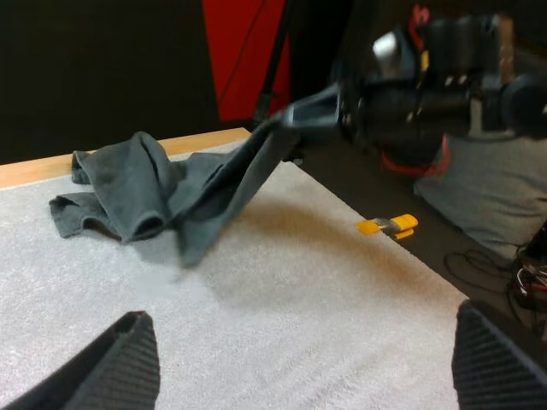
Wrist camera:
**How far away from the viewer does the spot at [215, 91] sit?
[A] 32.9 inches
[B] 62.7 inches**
B

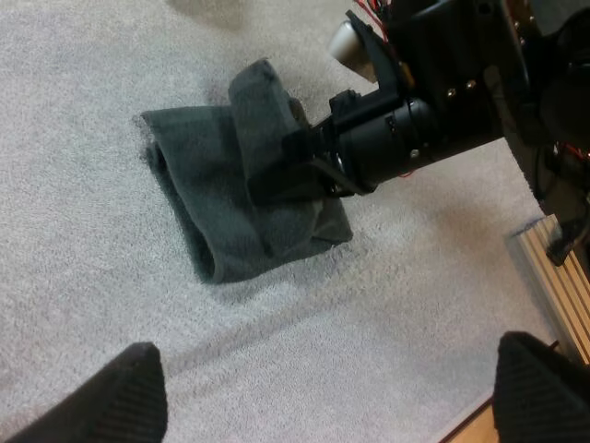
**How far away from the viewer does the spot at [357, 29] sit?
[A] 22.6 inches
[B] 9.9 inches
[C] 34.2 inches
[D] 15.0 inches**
D

